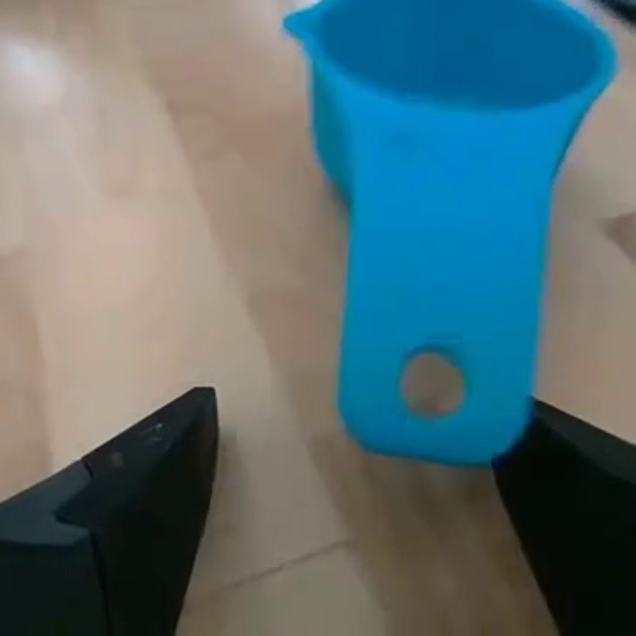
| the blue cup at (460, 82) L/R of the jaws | right |
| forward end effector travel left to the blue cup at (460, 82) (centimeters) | 7 |
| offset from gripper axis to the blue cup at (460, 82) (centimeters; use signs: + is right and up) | (3, 6) |
